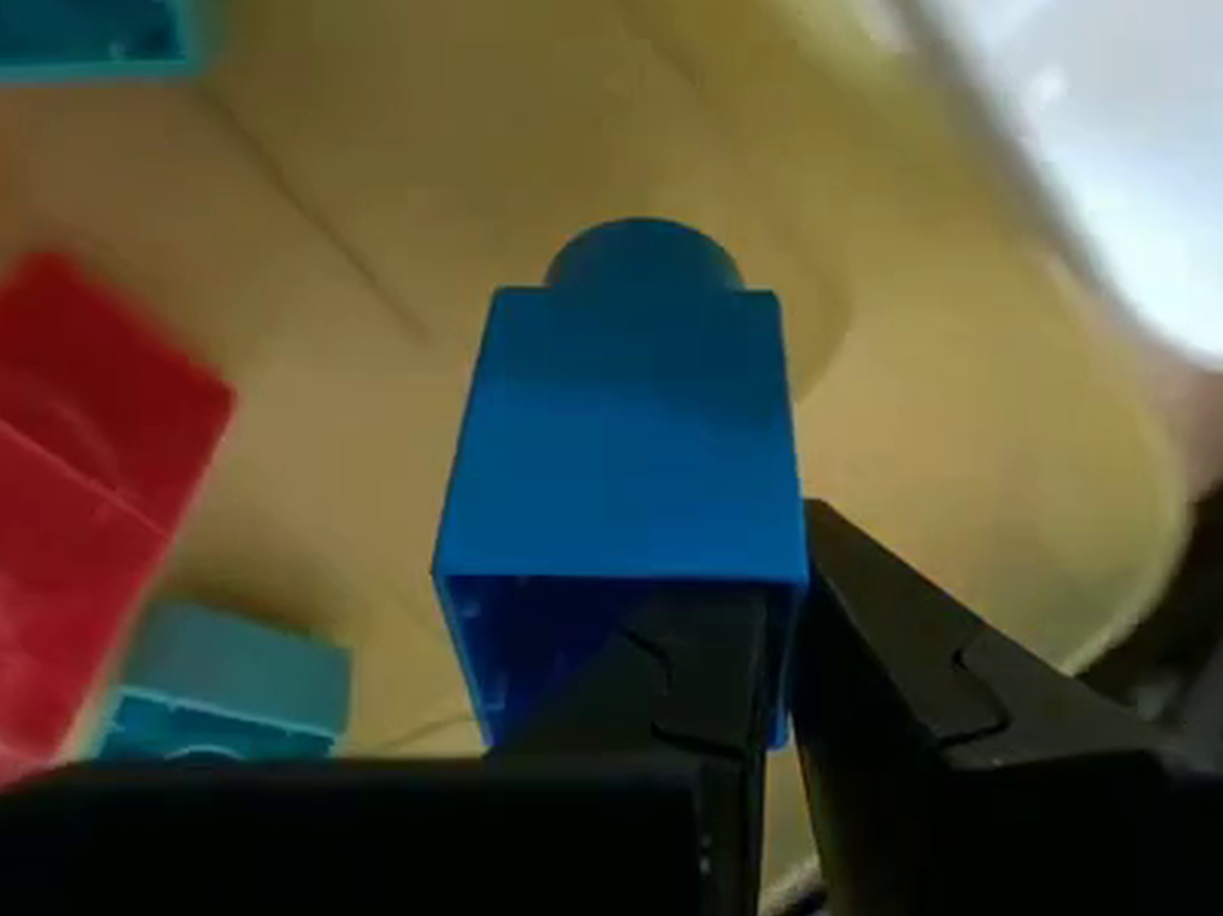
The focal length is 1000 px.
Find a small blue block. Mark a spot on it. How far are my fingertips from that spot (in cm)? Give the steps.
Where the fingertips would meet: pixel (792, 556), depth ≈ 10.9 cm
Small blue block: pixel (229, 692), depth ≈ 14.1 cm
Forward = object depth - fingertip depth = 14.1 - 10.9 = 3.2 cm
Right of the fingertips ≈ -7.7 cm
Down from the fingertips ≈ 2.5 cm
Total distance = √(forward² + right² + down²) = √(3.2² + (-7.7)² + 2.5²) = 8.7 cm
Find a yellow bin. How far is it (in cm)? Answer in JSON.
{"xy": [549, 41], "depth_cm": 13.3}
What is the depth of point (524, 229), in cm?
14.5
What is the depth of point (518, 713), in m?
0.09
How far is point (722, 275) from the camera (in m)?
0.12
